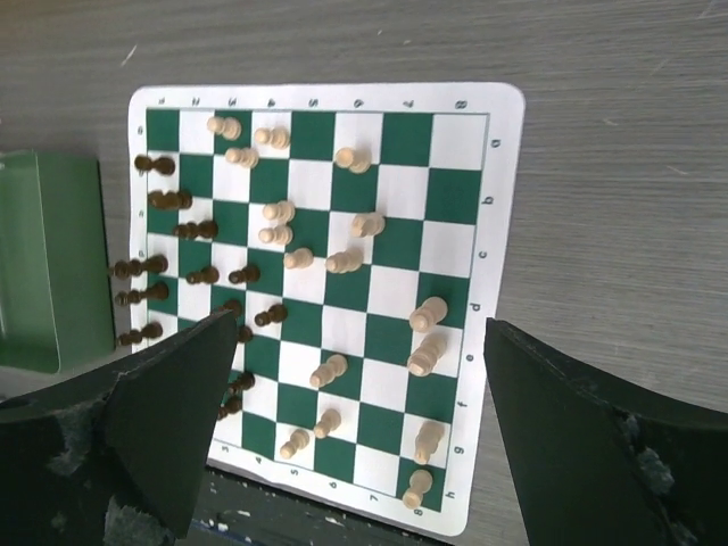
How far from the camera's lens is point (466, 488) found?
1.097ft

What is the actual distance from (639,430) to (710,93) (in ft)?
0.894

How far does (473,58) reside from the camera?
29.3cm

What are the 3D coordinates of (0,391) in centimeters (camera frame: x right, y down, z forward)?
(-43.6, 14.3, 52.7)

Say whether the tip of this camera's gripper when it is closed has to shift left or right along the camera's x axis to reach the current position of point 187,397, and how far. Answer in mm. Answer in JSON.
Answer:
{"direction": "left", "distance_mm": 42}

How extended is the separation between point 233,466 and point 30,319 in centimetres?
29.0

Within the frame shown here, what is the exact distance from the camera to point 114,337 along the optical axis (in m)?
0.444

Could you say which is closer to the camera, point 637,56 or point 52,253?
point 637,56

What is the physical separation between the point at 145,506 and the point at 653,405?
0.099 meters

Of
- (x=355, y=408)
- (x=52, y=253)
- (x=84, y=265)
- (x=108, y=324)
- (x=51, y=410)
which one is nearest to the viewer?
(x=51, y=410)

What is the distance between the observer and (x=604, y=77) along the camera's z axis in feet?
0.880

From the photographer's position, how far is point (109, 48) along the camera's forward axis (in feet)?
1.311

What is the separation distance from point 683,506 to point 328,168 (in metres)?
0.307

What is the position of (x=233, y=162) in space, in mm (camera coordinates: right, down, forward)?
(-101, -84, 339)

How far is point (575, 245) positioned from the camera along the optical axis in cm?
28.7

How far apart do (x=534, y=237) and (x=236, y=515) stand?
36.9cm

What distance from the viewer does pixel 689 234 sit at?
0.264 meters

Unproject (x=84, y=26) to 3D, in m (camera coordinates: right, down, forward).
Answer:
(-0.259, -0.227, 0.406)

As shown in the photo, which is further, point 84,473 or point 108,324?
point 108,324

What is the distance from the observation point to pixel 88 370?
458 mm

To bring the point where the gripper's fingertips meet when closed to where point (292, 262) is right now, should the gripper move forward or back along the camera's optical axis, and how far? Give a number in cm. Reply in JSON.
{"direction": "forward", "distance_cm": 18.0}

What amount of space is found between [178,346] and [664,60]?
30.0 cm

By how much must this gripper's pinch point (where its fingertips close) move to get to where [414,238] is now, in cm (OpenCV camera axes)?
(3.8, -4.3, 17.3)

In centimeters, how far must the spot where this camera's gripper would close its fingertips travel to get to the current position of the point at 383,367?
20.4

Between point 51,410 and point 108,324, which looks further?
point 108,324

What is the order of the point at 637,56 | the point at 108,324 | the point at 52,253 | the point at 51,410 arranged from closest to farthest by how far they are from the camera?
the point at 51,410
the point at 637,56
the point at 52,253
the point at 108,324

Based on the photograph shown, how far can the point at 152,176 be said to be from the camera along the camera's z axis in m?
0.399
